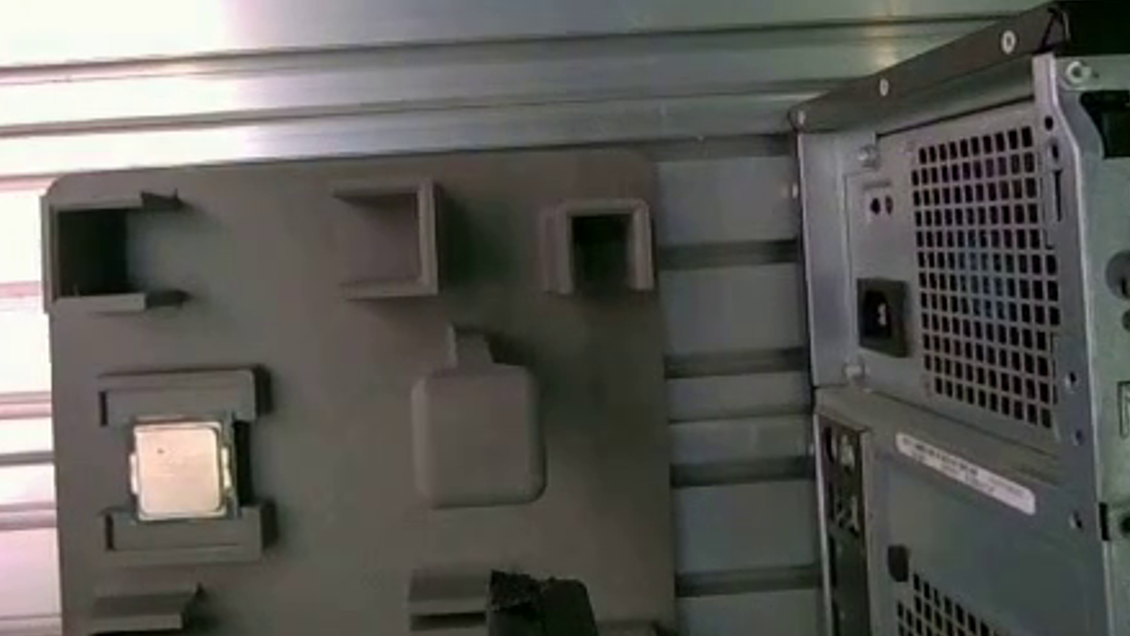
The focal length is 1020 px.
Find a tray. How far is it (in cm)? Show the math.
Position in the image: (353, 431)
Edge pixels: (57, 472), (669, 441)
Span in the image = sqrt((669 - 57)^2 + (472 - 441)^2) = 613 px
Actual span: about 21.9 cm
Depth = focal length * actual span / span in the image = 1020 * 21.9 / 613 = 36.4 cm
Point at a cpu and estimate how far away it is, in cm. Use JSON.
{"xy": [181, 472], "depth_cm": 34.8}
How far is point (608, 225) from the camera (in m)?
0.349
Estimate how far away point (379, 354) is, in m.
0.365
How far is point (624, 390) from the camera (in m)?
0.368
